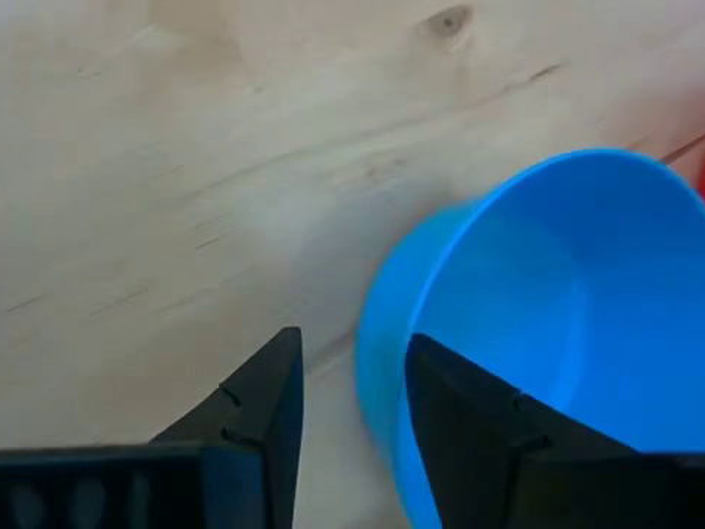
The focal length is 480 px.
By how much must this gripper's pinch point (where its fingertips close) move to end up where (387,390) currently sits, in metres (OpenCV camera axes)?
(0.006, 0.010, 0.004)

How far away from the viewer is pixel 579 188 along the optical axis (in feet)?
0.477

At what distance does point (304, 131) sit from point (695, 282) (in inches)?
5.01

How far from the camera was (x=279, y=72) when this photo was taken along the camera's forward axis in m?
0.130

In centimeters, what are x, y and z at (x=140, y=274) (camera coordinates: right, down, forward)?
(-5.5, 0.2, 11.9)

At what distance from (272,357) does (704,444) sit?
14.2cm

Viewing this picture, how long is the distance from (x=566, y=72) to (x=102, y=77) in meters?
0.151

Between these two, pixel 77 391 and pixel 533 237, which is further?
pixel 533 237

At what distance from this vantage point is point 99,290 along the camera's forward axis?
0.378ft

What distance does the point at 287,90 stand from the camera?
131 millimetres

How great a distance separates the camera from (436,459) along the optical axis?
3.44 inches

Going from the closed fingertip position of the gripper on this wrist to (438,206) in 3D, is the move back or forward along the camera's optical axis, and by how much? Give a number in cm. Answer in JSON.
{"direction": "forward", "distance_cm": 4.6}

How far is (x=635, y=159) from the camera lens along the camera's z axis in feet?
0.419

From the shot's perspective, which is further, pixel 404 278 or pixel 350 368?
pixel 350 368

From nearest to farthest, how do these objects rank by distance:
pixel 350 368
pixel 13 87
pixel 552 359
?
pixel 13 87, pixel 350 368, pixel 552 359

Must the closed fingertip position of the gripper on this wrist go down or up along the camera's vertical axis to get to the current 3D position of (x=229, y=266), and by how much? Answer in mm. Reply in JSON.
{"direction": "up", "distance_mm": 19}

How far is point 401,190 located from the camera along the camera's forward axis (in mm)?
149

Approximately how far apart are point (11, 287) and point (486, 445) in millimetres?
110

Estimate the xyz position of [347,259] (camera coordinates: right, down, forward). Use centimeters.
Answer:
(-0.2, -0.1, 14.4)

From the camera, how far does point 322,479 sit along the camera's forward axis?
14.7 cm

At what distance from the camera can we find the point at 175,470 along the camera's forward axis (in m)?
0.034

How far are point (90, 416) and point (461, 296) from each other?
0.115m

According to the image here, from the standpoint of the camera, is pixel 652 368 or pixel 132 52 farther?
pixel 652 368

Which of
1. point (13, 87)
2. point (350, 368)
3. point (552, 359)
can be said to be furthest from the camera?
point (552, 359)

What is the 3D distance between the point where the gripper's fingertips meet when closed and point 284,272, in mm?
38

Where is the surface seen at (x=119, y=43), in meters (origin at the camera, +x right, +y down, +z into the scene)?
(-0.057, -0.054, 0.112)
